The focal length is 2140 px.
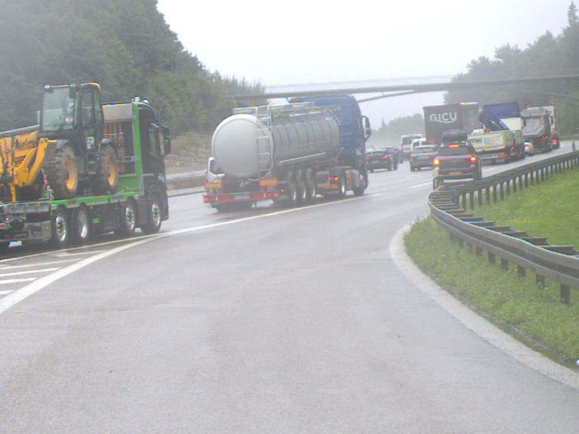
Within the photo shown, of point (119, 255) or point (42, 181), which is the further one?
point (42, 181)

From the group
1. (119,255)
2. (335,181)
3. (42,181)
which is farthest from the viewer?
(335,181)

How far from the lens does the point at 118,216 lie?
158 ft

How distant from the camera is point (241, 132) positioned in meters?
66.4

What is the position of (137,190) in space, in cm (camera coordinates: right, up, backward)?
(-356, 62, -5010)

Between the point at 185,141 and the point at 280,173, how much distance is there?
512 inches

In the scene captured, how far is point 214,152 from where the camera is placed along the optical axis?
66.3m

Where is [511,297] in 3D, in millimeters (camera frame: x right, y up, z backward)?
(2447, -884, -23514)

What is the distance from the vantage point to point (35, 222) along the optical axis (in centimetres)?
4506

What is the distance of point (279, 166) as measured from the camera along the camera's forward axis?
66.2 meters

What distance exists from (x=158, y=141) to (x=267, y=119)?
49.4ft

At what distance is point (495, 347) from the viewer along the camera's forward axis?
18.8 m

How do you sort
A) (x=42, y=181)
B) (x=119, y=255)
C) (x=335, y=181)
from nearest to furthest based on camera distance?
(x=119, y=255) → (x=42, y=181) → (x=335, y=181)

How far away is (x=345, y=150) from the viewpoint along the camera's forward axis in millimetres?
73057

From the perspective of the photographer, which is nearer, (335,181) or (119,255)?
(119,255)

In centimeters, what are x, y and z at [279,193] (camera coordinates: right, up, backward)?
(-33, 73, -6603)

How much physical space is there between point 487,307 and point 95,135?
81.4ft

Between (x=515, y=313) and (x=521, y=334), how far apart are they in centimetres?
224

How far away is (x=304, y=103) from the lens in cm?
7037

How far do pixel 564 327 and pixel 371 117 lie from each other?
58043 mm

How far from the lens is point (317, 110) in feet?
234

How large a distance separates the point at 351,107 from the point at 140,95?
26.9 m
